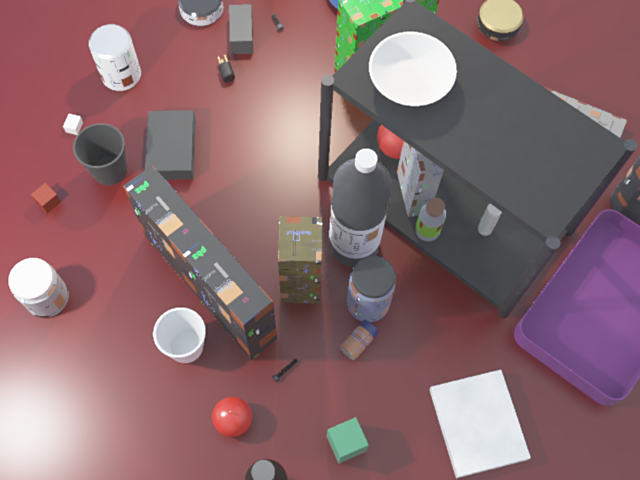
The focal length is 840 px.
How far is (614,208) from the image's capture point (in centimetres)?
149.5

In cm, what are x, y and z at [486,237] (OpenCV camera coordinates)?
(28.9, -0.4, 146.3)

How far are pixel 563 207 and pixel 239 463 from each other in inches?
24.77

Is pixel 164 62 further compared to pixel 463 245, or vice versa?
pixel 164 62

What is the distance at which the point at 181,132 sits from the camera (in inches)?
59.42

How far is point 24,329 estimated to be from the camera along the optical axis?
4.592 ft

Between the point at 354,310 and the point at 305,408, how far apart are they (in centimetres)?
17.7

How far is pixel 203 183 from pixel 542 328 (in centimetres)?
64.1

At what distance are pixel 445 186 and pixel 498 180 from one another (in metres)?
0.324

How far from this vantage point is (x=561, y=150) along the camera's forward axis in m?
1.197

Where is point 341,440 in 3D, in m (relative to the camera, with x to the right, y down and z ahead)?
(0.033, 0.305, 1.279)

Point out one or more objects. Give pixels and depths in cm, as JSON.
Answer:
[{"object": "charger", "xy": [226, 71], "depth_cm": 157.4}, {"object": "block", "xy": [73, 124], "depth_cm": 153.0}]

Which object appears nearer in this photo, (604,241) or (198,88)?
(604,241)

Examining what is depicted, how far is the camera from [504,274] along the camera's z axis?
143.7cm

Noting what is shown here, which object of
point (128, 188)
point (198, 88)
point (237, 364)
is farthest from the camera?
point (198, 88)

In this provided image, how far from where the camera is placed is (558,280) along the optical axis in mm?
1448

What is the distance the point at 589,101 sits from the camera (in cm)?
159.3

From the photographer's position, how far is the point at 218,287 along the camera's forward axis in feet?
4.025
